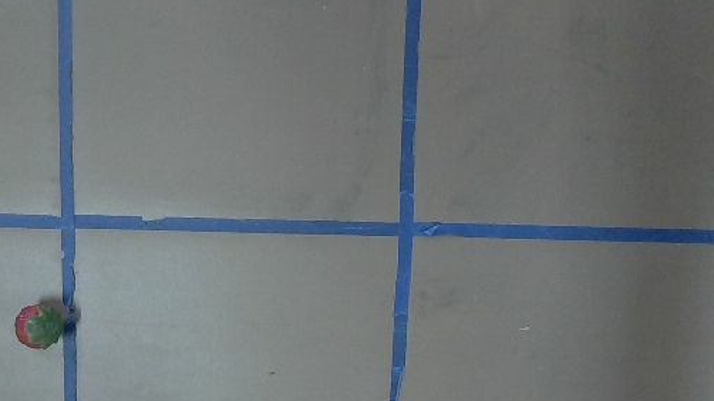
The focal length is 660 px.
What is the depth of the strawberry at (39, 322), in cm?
47.1
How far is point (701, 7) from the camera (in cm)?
44.2
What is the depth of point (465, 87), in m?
0.455
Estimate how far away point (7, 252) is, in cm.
48.1
